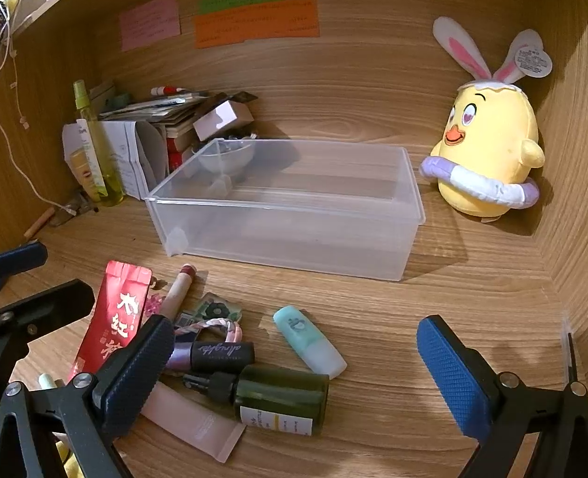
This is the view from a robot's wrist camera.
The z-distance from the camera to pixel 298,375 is 6.3 in.
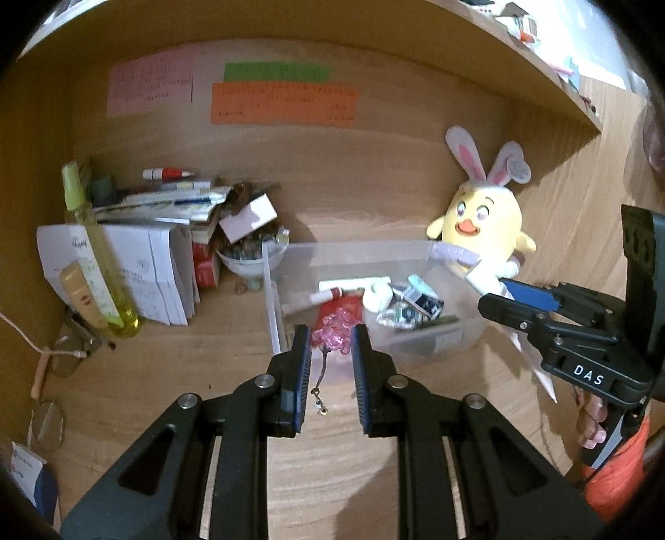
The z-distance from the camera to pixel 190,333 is 10.6 in.
